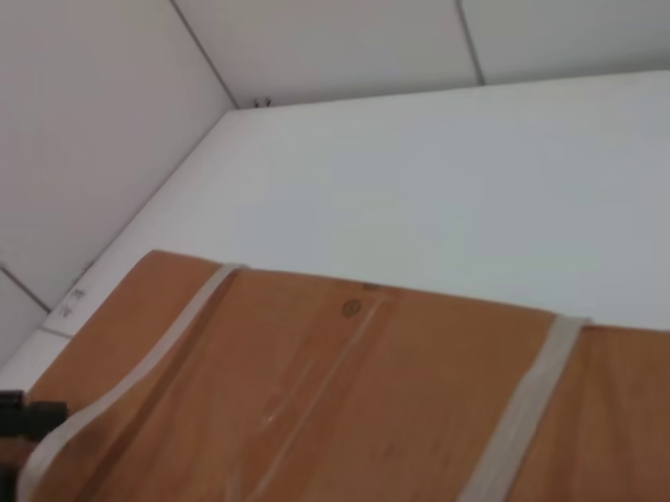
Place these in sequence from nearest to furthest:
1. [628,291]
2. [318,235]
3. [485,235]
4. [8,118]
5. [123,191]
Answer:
[628,291] < [485,235] < [318,235] < [8,118] < [123,191]

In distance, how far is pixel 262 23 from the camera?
840 mm

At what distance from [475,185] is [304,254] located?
0.595ft

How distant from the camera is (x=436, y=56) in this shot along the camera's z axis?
2.379 feet

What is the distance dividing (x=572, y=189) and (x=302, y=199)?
0.301 meters

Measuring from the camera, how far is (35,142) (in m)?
0.792

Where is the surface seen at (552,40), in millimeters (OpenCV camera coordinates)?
(209, -211, 636)

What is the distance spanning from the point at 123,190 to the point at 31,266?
156mm

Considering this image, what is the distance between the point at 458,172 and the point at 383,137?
0.140 m

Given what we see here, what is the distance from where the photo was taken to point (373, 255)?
58.6 cm

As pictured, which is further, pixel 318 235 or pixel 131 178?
pixel 131 178

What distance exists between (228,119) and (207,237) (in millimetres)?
290

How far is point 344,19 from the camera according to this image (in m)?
0.757

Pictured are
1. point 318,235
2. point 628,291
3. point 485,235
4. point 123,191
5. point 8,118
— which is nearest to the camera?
point 628,291

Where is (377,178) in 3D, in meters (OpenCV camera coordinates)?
(0.038, -0.079, 0.673)

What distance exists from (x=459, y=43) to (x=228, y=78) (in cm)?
40.1

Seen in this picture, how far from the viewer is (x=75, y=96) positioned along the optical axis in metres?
0.820

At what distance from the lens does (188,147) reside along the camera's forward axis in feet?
3.137

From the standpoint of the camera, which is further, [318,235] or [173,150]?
[173,150]

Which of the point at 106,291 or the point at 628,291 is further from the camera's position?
the point at 106,291

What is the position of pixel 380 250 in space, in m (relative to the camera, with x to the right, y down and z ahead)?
(0.036, -0.002, 0.586)

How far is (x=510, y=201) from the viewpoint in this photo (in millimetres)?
553

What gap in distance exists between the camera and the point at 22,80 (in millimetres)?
768
